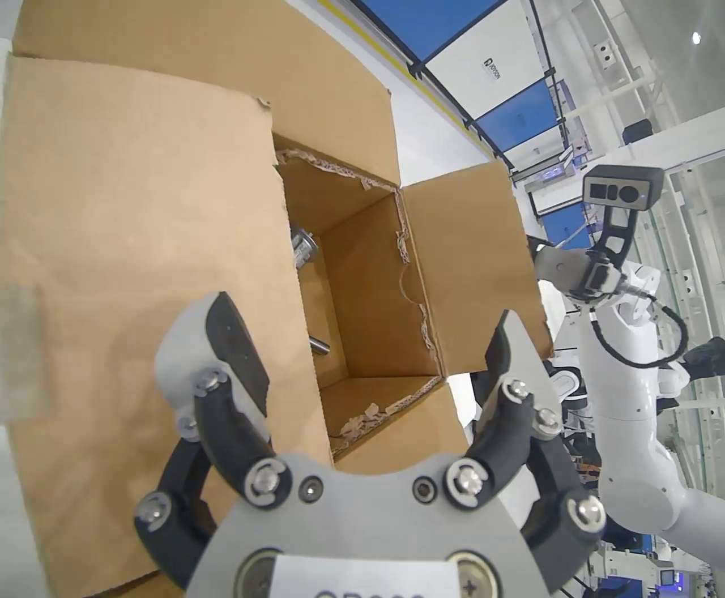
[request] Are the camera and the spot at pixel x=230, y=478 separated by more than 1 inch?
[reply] yes
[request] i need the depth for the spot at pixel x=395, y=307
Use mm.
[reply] 337 millimetres
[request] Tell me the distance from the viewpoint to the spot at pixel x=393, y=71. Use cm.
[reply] 221.7 centimetres
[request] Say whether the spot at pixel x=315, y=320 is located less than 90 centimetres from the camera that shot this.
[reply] yes
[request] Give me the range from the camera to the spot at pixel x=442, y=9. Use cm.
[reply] 196.8 centimetres
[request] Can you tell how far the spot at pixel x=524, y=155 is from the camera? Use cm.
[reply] 469.1 centimetres
